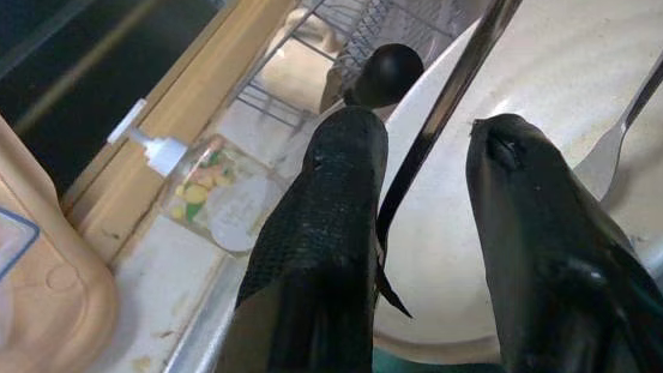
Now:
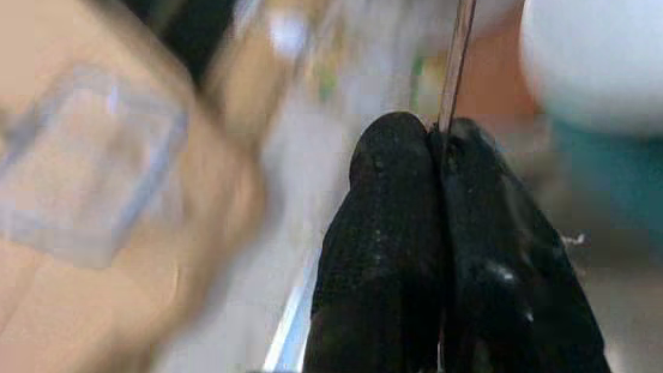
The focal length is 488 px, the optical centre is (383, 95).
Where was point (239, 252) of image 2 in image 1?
out of view
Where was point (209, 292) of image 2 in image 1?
out of view
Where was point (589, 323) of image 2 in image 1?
on the gripper
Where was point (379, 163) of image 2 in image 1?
on the gripper
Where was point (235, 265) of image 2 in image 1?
out of view
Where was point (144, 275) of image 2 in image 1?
out of view
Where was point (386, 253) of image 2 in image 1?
on the gripper
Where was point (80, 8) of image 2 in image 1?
out of view
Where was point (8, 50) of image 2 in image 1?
out of view
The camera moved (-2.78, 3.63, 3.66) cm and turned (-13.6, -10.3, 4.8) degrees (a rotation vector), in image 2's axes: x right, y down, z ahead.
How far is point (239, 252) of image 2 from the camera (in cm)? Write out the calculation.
Same point in image 1: out of view, so can't triangulate
Estimated depth ≈ 42.2 cm
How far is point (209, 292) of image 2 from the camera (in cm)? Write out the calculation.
Same point in image 1: out of view, so can't triangulate
Estimated depth ≈ 40.5 cm
